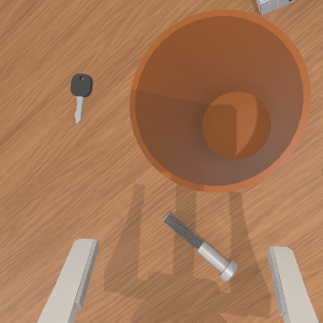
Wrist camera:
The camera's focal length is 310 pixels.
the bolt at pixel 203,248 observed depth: 23 centimeters.
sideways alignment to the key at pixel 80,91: 10 centimeters left.
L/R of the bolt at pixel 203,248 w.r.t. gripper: Right.
